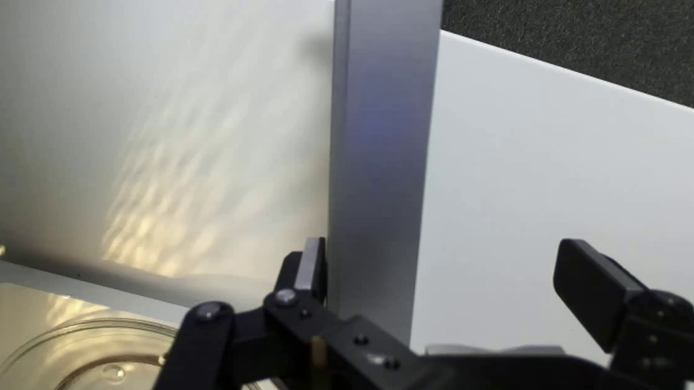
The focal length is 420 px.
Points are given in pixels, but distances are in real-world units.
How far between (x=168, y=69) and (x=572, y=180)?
0.369m

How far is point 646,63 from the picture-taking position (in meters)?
1.257

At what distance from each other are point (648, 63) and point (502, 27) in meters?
0.464

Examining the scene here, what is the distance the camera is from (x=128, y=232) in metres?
0.395

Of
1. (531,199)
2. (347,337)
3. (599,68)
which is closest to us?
(347,337)

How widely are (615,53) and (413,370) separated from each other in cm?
147.8

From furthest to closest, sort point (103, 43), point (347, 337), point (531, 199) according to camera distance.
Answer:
point (531, 199) → point (103, 43) → point (347, 337)

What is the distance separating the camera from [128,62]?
357 mm

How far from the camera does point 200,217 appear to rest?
1.284ft

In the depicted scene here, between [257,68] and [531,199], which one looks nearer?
[257,68]

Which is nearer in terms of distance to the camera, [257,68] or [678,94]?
[257,68]

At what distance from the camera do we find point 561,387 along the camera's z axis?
8.0 centimetres

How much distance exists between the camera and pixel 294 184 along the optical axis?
38.4 centimetres

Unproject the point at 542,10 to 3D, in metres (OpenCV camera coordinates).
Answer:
(0.562, -0.528, 1.211)

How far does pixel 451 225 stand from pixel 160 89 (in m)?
0.283

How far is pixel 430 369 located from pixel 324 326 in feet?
0.098

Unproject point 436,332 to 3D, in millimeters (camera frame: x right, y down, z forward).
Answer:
(91, 139, 425)

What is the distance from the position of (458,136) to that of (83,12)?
32.6 centimetres

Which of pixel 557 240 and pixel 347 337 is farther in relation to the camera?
pixel 557 240

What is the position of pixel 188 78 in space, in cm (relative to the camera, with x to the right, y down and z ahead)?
(-13.3, -9.8, 36.0)

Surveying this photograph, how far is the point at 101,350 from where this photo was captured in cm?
37.9

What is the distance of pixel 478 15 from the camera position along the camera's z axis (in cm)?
121.2

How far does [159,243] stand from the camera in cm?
39.8
